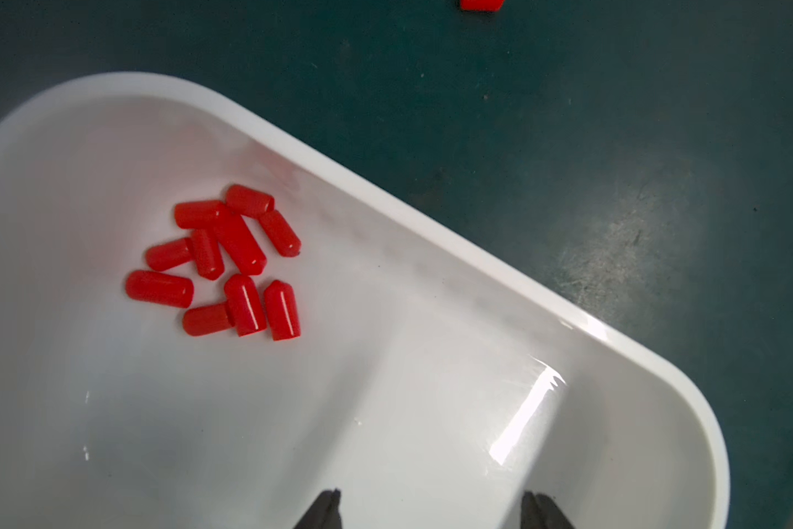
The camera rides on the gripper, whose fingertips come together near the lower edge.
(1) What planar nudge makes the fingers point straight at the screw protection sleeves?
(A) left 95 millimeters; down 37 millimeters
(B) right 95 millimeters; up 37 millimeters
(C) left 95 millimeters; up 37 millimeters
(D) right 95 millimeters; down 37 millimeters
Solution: (C) left 95 millimeters; up 37 millimeters
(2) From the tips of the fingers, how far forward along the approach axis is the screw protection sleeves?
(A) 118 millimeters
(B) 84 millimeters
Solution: (B) 84 millimeters
